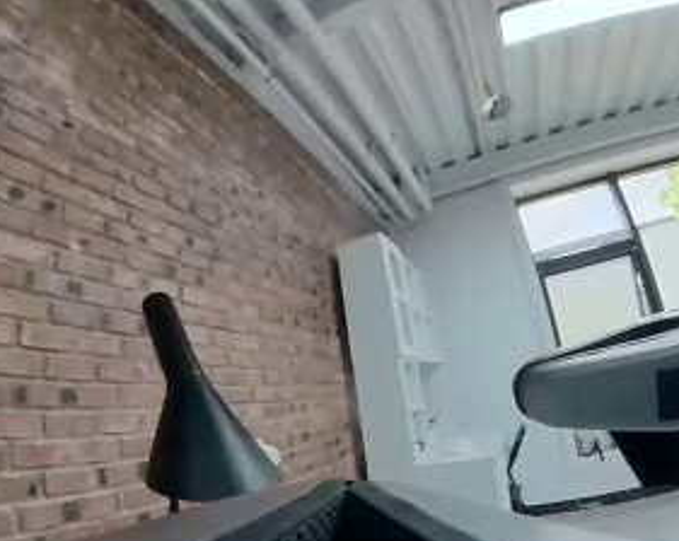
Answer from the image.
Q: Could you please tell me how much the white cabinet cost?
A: I can't tell from the photo.
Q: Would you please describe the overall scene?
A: This is a tilted, upward-looking view of a room with a brick wall on the left and a ceiling with exposed pipes. A tall white cabinet stands toward the back, with windows to its right. A dark cone-shaped object and some dark equipment are in the foreground.
Q: Tell me the depth offset from pixel x=569, y=54 to pixel x=506, y=201. [m] A rough figure will do. Number only.
A: 0.9
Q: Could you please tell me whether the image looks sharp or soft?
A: The image looks rather soft, with fine details blurred.
